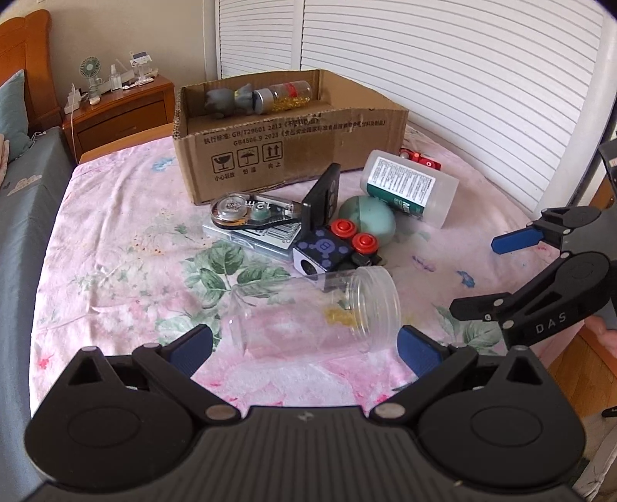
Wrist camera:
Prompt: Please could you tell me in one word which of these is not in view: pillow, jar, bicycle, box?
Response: Bicycle

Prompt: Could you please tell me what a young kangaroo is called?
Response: A joey

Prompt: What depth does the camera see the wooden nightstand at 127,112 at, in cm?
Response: 83.6 centimetres

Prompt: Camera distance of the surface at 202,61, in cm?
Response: 119.6 centimetres

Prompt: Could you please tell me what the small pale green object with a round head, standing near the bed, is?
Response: A small fan

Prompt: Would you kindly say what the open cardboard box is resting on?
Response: A table with a floral cloth

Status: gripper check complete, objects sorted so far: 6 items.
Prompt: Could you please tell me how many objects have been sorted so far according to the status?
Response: 6 items

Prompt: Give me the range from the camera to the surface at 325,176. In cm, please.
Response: 22.4 centimetres

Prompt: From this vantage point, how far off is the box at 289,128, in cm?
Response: 24.8 centimetres

